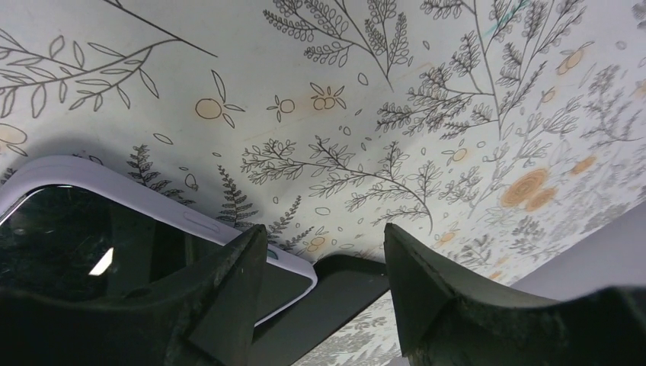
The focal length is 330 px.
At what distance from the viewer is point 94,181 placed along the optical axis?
10.5 centimetres

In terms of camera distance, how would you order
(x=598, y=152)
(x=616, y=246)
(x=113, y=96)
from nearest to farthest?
(x=113, y=96) < (x=598, y=152) < (x=616, y=246)

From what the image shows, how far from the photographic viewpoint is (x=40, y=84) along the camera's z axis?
0.089m

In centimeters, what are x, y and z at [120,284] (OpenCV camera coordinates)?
(-8.4, 4.0, 13.4)

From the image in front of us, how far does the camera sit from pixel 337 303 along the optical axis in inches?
9.52

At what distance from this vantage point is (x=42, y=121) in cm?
9.5

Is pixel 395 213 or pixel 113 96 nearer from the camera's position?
pixel 113 96

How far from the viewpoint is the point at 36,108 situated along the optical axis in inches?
3.64

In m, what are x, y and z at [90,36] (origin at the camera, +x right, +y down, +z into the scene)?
(-0.062, -0.039, 0.085)

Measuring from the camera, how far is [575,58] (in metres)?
0.160

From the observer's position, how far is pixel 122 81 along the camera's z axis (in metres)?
0.096

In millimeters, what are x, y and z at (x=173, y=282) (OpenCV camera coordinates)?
(-38, 23, 80)

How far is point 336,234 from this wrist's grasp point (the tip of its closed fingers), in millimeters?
48

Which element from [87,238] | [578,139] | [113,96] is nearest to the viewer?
[113,96]

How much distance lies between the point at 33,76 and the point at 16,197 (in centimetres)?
3.9

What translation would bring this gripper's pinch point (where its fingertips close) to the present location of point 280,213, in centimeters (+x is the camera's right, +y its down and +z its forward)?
(-2.2, -0.5, 1.4)

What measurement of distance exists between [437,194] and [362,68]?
111 mm

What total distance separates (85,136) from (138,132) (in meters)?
0.015

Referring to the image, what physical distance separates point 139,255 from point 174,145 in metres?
0.053

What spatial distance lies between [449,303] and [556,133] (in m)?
0.188

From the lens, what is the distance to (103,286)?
13.1 cm

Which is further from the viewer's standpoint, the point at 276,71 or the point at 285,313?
the point at 285,313

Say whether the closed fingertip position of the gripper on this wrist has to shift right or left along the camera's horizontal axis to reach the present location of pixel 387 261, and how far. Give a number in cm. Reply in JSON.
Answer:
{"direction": "right", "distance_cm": 2.7}

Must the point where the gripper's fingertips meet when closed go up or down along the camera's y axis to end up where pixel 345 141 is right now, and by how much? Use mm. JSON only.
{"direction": "up", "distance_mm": 38}

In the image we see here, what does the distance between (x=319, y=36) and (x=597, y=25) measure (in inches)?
5.35

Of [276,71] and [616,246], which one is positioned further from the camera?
[616,246]

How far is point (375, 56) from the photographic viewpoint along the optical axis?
4.73 inches
